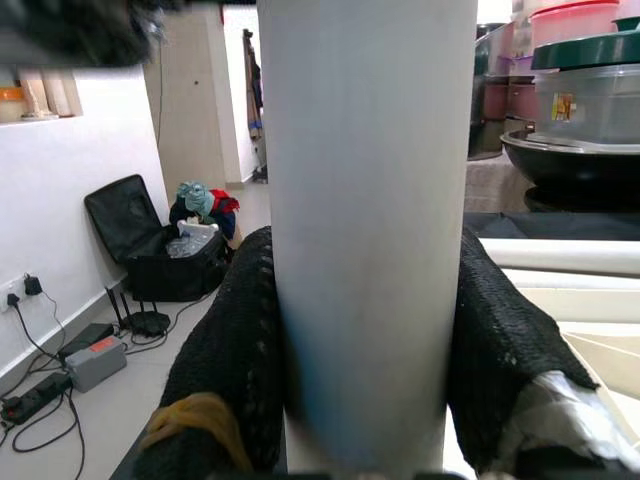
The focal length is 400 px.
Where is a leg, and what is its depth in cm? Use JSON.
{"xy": [366, 200], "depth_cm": 5.8}
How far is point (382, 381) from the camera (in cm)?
6.4
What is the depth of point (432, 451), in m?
0.07
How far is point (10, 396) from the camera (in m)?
1.18
